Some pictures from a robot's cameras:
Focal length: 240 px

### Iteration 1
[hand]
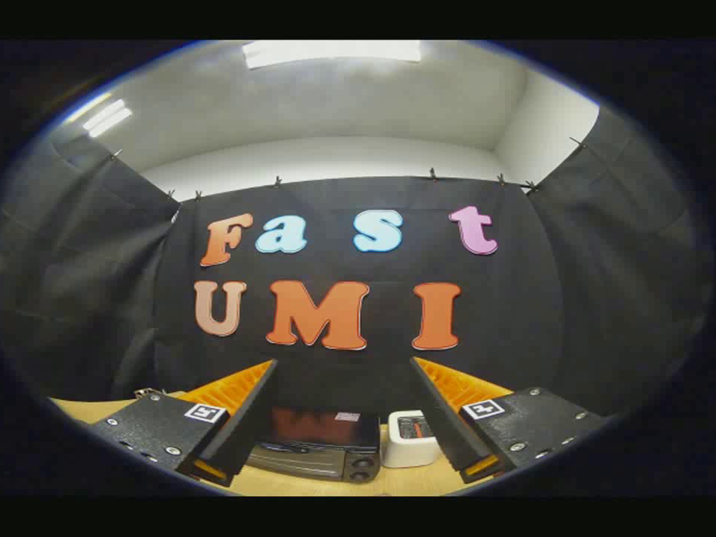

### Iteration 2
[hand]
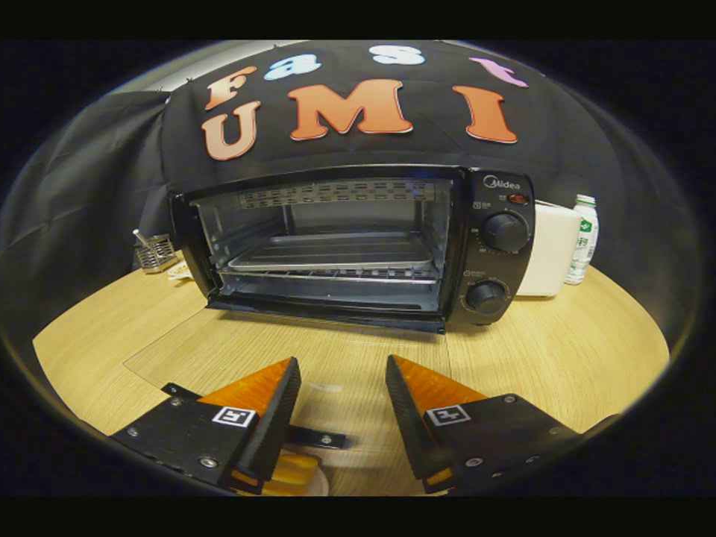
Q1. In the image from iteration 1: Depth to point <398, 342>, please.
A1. Approximately 83.6 cm.

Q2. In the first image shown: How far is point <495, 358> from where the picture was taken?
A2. Approximately 77.7 cm.

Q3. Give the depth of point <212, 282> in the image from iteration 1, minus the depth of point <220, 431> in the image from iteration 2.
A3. 93.9 cm.

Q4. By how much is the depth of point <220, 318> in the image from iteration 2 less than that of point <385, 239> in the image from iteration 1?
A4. 67.0 cm.

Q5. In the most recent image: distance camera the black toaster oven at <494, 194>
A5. Approximately 15.4 cm.

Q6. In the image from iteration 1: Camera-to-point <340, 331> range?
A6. Approximately 86.8 cm.

